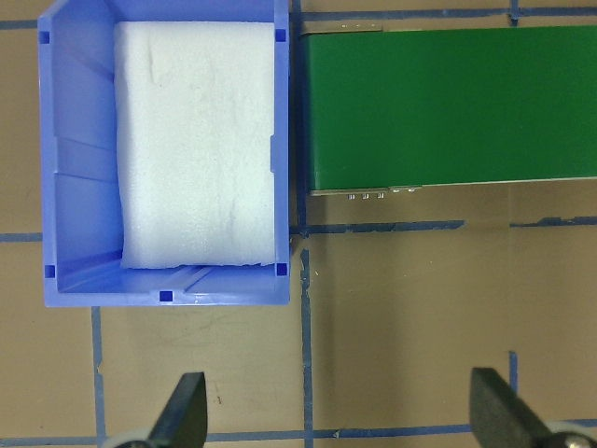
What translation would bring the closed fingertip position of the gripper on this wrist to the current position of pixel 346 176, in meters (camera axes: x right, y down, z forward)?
(0.031, -0.105, 0.258)

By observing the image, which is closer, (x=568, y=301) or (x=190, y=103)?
(x=190, y=103)

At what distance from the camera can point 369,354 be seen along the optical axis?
500 millimetres

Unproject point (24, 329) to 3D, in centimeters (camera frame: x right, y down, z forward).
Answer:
(-31.6, 11.8, 49.3)

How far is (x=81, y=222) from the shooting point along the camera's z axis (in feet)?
1.29

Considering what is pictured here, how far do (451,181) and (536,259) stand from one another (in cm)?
17.0

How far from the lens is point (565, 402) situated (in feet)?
1.66

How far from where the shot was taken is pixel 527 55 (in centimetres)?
41.8

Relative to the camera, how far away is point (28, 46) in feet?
1.58

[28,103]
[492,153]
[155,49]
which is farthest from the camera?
[28,103]

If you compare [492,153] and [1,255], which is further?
[1,255]

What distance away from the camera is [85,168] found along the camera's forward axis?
399 mm

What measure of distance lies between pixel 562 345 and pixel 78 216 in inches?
21.22

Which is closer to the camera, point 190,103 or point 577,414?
point 190,103

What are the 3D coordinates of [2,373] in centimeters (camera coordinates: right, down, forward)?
(-34.3, 17.0, 49.4)

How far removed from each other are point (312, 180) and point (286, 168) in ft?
0.23

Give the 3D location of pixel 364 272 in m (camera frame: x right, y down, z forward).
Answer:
(0.072, 0.053, 0.496)

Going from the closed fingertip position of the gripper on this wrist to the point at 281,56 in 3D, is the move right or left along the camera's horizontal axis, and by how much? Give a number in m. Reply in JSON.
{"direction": "left", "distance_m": 0.029}

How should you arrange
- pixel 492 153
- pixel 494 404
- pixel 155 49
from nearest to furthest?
pixel 494 404 < pixel 492 153 < pixel 155 49

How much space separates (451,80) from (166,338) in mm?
410

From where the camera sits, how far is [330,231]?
0.49m

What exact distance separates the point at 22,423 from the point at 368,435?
40.1cm

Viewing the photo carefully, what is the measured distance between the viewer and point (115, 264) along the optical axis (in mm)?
449

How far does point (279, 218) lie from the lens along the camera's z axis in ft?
1.17

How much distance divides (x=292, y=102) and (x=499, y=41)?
21.1 centimetres

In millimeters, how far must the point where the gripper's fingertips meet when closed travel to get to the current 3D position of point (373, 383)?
370

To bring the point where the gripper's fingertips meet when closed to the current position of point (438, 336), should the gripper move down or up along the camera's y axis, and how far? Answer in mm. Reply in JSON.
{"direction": "down", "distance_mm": 71}
